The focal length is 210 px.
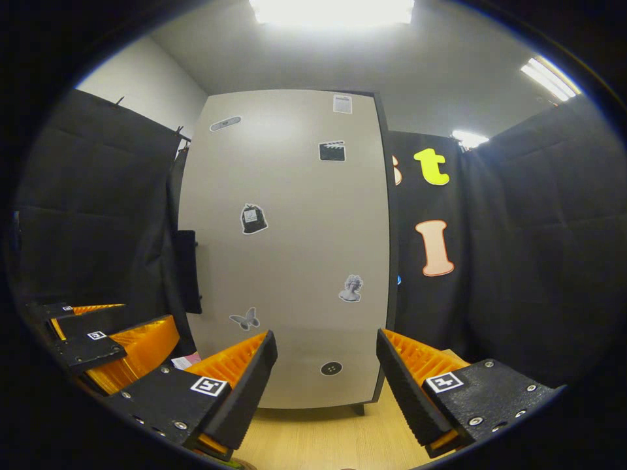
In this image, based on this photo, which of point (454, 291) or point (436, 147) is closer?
point (454, 291)

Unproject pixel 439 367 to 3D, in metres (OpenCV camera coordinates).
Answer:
(0.066, 0.079, 0.074)

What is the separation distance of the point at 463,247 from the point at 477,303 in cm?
33.9

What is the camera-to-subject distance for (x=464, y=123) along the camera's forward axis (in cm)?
106.2

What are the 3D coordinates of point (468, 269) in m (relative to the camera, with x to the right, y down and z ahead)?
(0.792, 0.195, 0.846)

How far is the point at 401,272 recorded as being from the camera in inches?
35.17

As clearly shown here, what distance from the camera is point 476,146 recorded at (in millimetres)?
917

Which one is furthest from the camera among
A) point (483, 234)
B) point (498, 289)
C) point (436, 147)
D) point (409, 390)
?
point (436, 147)

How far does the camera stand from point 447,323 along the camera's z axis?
0.789m

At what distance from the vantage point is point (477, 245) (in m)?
0.843

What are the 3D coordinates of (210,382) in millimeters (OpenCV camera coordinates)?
(-49, 77, 65)

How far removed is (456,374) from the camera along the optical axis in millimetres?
58

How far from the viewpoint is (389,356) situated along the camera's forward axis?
106 millimetres

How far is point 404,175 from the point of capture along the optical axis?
1.043 metres

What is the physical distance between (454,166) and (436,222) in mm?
500

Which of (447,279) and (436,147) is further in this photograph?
(436,147)

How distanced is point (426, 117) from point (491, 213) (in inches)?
37.69

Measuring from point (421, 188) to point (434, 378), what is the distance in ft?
3.764

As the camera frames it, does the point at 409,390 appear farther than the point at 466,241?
No

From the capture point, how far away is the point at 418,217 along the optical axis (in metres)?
0.963

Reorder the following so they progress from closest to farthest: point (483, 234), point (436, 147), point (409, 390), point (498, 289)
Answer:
point (409, 390) < point (498, 289) < point (483, 234) < point (436, 147)

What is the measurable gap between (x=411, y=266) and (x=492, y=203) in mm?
608

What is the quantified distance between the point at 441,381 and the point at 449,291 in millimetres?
1013
